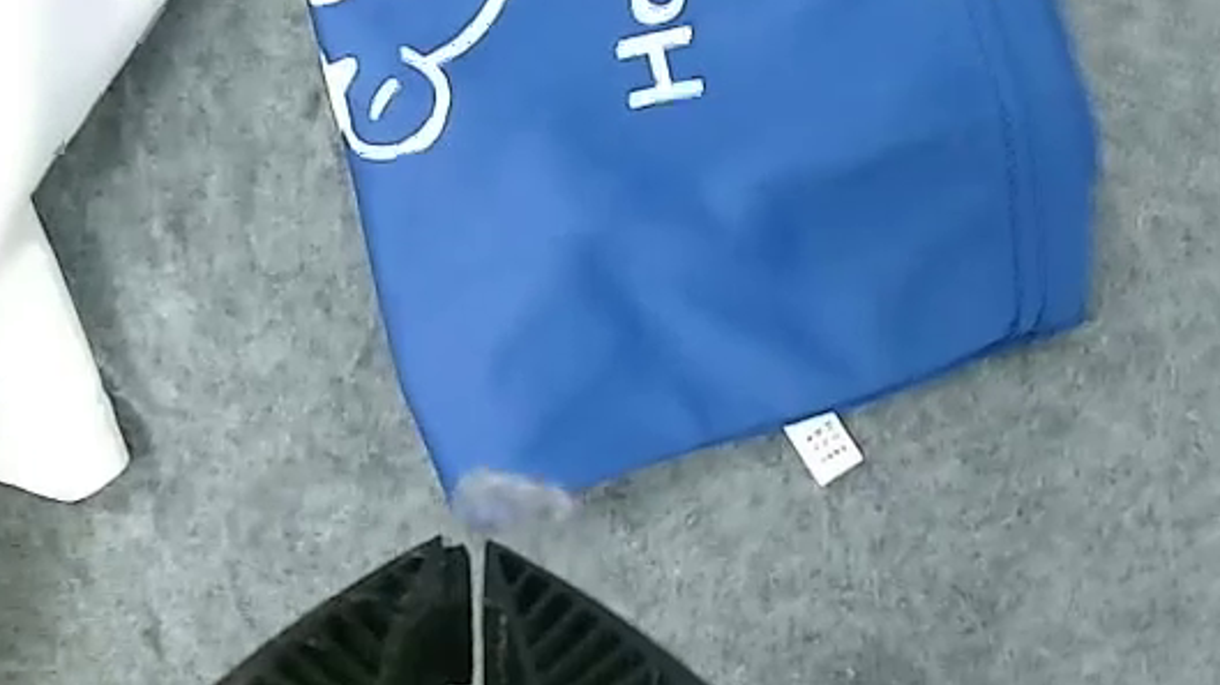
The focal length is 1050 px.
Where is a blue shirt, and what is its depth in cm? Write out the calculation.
Position in the image: (729, 199)
Edges: (363, 227), (1074, 53)
Span in pixels = √((1074 - 363)² + (227 - 53)²) = 732 px
Physical span ≈ 17.7 cm
Distance from the camera = focal length · physical span / span in pixels = 1050 · 17.7 / 732 = 25.4 cm
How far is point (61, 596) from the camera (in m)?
0.271
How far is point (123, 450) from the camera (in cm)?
27.0
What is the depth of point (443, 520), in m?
0.274
